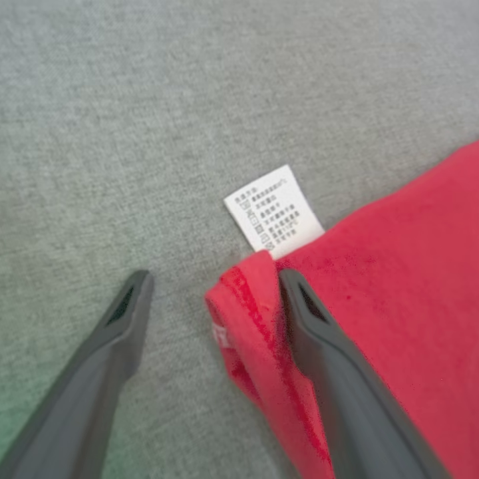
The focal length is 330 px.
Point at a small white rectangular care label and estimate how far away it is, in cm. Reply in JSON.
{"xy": [274, 211], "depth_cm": 11.0}
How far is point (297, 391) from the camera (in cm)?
8.7
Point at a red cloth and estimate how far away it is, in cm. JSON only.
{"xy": [448, 299], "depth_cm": 11.7}
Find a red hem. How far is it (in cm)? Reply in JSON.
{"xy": [241, 313], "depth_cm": 8.6}
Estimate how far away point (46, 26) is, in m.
0.104
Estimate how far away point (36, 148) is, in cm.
9.3
